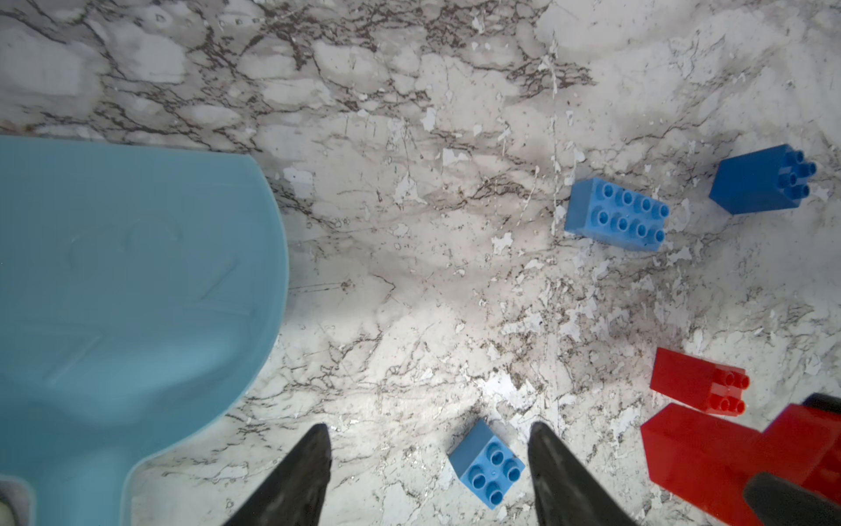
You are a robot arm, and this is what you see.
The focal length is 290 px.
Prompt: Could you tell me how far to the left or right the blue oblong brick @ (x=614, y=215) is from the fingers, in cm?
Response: 12.5 centimeters right, approximately.

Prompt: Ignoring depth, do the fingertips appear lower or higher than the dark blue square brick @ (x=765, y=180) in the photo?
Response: In the photo, the fingertips appear lower than the dark blue square brick @ (x=765, y=180).

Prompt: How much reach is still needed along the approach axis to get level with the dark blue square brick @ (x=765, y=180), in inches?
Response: 5.8 inches forward.

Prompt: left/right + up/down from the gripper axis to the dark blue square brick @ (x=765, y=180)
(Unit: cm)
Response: Move 23.9 centimeters right and 4.7 centimeters up.

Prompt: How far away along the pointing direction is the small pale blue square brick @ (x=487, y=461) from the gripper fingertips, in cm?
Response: Around 4.6 centimeters forward.

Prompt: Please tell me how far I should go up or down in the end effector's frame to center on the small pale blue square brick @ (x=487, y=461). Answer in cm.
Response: Go 8.8 centimeters down.

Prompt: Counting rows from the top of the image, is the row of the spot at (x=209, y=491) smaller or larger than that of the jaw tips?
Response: The row number is larger for the spot at (x=209, y=491).

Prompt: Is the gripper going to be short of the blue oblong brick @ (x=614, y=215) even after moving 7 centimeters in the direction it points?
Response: Yep

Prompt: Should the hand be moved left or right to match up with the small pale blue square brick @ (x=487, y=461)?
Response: Right, judging by the image.

